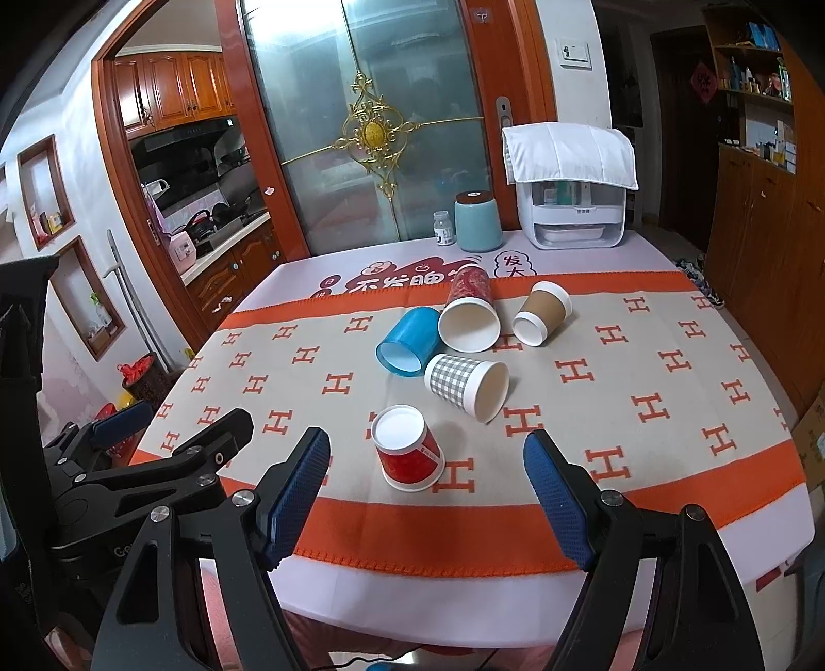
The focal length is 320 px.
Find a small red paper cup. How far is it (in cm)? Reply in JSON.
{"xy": [408, 448], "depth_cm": 29.5}
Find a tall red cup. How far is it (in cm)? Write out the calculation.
Position in the image: (469, 313)
Opposite edges: (439, 317), (492, 303)
Apparent size = √((492 − 439)² + (317 − 303)²) = 55 px
Real size ≈ 8.0 cm
Distance = focal length × real size / apparent size = 320 × 8.0 / 55 = 46.5 cm
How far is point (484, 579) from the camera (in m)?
0.247
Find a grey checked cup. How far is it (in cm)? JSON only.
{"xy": [467, 386], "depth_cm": 35.9}
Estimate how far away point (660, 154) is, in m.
2.036
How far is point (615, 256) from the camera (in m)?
0.652
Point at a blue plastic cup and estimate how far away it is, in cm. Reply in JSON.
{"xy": [409, 339], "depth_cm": 45.2}
